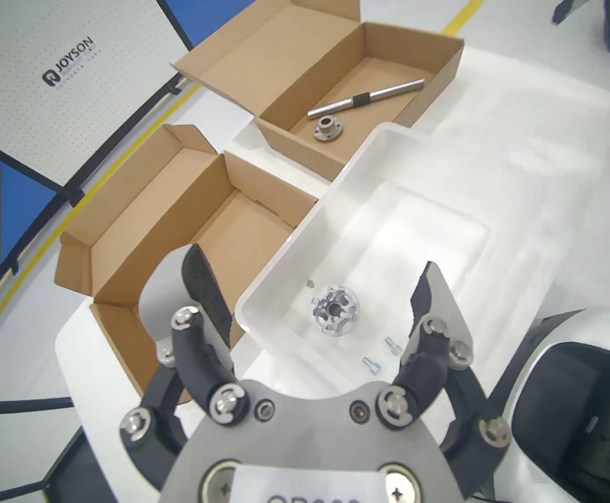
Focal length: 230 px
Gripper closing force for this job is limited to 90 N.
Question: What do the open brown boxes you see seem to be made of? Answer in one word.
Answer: Cardboard

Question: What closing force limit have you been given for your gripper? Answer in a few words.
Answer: 90 N

Question: Please compare the spot at pixel (173, 431) and the spot @ (336, 310) and say which is nearer to the camera. Reply in plain English.
Answer: Of the two, the spot at pixel (173, 431) and the spot @ (336, 310), the one nearest the camera is the spot at pixel (173, 431).

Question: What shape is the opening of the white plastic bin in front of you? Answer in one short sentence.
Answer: It is roughly rectangular with rounded corners.

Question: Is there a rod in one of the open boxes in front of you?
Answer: Yes, there is.

